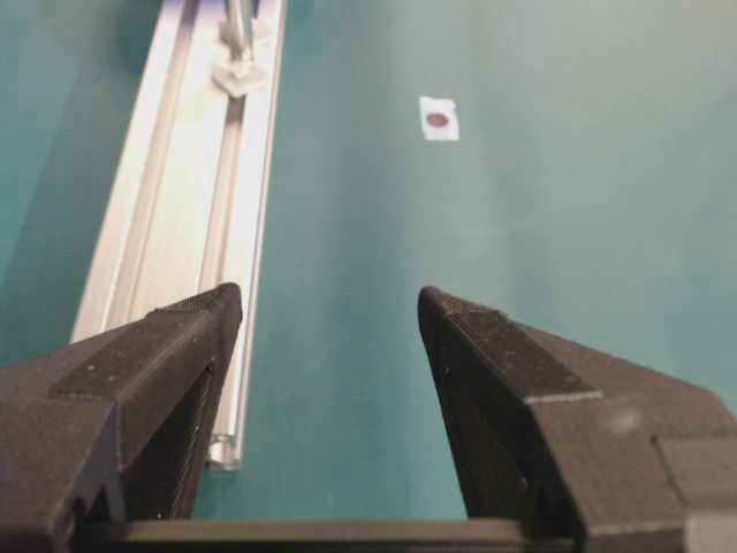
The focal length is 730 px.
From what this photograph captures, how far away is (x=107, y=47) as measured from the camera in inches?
15.71

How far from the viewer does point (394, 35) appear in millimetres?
418

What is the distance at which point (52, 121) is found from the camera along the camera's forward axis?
36.1cm

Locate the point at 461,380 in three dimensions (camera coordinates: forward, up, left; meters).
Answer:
(0.124, -0.019, -0.018)

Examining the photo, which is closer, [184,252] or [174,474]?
[174,474]

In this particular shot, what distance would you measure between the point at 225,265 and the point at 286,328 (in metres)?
0.035

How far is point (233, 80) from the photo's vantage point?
33.5 cm

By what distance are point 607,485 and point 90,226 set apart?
0.283 m

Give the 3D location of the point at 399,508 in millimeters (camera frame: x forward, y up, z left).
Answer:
(257, -83, -15)

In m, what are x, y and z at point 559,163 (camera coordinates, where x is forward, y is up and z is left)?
(0.360, 0.054, -0.100)

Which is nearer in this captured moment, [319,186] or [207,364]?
[207,364]

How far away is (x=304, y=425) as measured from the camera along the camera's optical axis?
272 millimetres

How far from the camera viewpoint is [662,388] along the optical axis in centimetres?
9.6

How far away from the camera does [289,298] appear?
0.305 m

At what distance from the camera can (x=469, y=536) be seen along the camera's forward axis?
78mm

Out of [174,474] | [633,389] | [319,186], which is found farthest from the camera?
[319,186]

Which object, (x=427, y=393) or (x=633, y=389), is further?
(x=427, y=393)

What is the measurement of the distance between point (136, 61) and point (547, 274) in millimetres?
243

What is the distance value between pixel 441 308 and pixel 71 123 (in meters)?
0.283

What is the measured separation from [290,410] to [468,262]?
0.103 m

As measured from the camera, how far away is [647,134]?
14.82 inches

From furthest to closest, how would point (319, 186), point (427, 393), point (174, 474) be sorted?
point (319, 186)
point (427, 393)
point (174, 474)

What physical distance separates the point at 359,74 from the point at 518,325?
0.961ft
